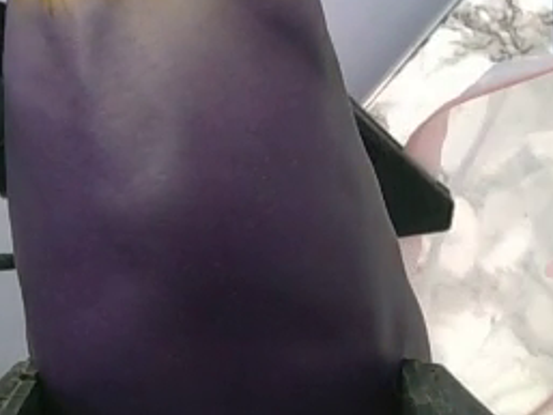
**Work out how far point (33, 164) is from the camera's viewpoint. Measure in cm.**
about 12.0 centimeters

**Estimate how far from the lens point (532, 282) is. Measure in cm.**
about 57.4 centimeters

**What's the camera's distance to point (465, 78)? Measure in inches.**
about 28.4 inches

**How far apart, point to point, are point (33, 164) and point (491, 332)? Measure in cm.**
about 49.9 centimeters

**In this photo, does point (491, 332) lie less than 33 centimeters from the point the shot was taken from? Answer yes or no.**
no

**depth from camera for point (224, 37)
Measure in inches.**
about 4.4 inches

